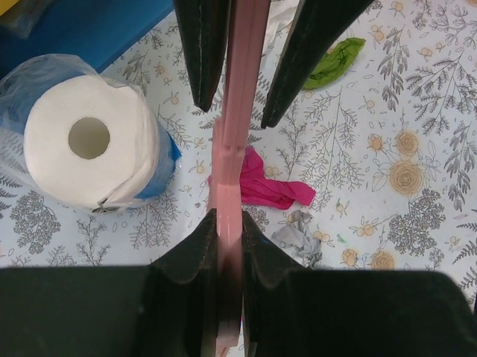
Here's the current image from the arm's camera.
1. Viewing this photo upside down, on which side of the white paper roll does the flat pink handle appear: right or left?
Left.
2. Taking x as the pixel column, increasing rightward, which object would argmax over x return: the flat pink handle or the white paper roll?
The flat pink handle.
